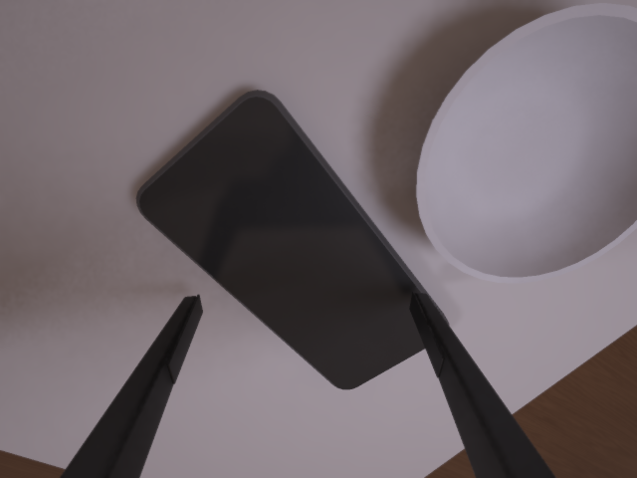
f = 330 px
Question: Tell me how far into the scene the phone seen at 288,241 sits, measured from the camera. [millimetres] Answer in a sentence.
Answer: From where the picture was taken, the phone seen at 288,241 is about 148mm away.

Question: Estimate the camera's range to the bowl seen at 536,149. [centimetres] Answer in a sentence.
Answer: From the lens, the bowl seen at 536,149 is about 14.0cm away.

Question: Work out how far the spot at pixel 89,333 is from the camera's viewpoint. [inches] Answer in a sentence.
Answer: From the viewpoint of this photo, the spot at pixel 89,333 is 6.9in away.

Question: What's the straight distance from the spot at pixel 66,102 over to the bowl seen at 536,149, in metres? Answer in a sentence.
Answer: Taking depth into account, the spot at pixel 66,102 and the bowl seen at 536,149 are 0.188m apart.

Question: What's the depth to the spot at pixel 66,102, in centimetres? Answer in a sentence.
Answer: In camera coordinates, the spot at pixel 66,102 has a depth of 12.6cm.

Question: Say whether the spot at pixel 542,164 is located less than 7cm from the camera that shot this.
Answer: No.

